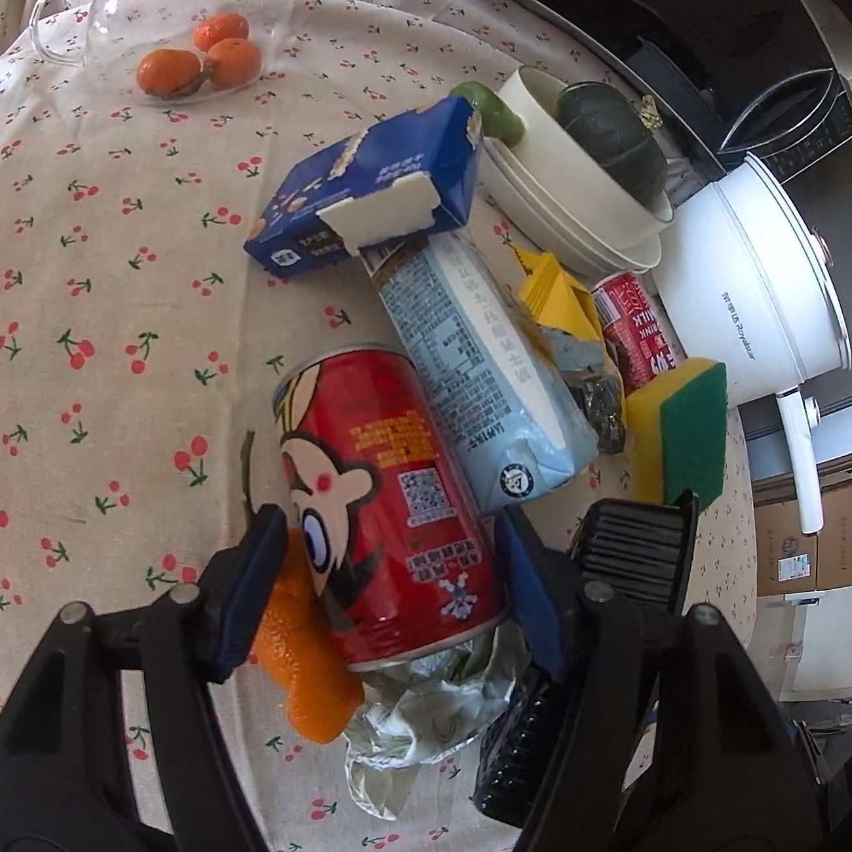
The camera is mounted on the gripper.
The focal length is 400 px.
Operator: Which would survive longer if the image were gradually cropped from the left: the green-and-yellow sponge located at (677,415) or the red can located at (408,584)?
Robot: The green-and-yellow sponge
Operator: If the two objects switched spots, which would shift right in the camera's view, the red can located at (408,584) or the green-and-yellow sponge located at (677,415)?
Robot: The red can
Operator: If a lamp at the camera lit two equally pale objects, which would get less light, the red can located at (408,584) or the green-and-yellow sponge located at (677,415)?
Robot: The green-and-yellow sponge
Operator: Which of the image's two halves, right or left, should you print if you want the dark green squash located at (598,116) in the print?
Robot: Right
Operator: In standard image coordinates, where y grows downward, which of the red can located at (408,584) or the dark green squash located at (598,116) has the smaller y value?
Robot: The dark green squash
